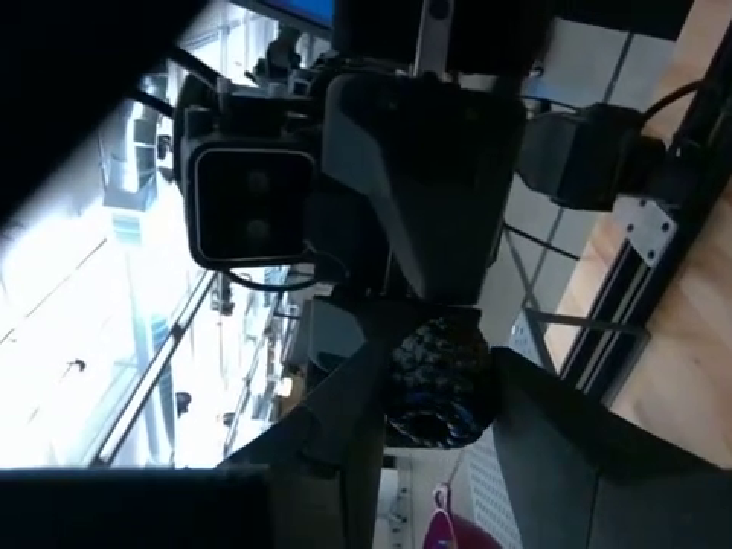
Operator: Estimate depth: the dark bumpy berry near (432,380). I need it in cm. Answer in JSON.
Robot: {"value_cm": 8.9}
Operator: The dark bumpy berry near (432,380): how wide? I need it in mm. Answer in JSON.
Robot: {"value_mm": 19}
